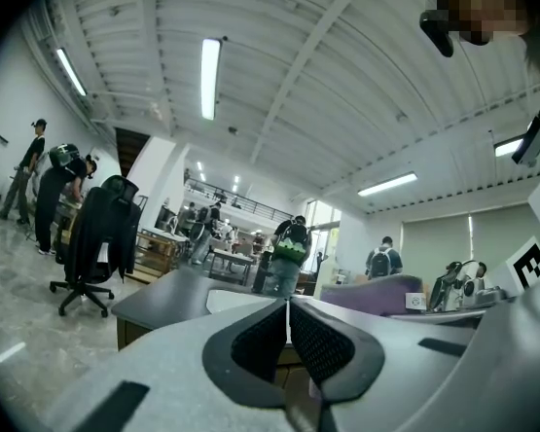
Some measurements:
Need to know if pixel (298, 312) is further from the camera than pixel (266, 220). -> no
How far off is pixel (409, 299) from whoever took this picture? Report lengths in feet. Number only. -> 0.3
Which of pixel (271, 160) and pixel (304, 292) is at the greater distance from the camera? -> pixel (271, 160)
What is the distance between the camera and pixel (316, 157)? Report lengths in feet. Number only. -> 8.6
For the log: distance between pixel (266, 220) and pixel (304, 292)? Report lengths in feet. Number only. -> 9.3
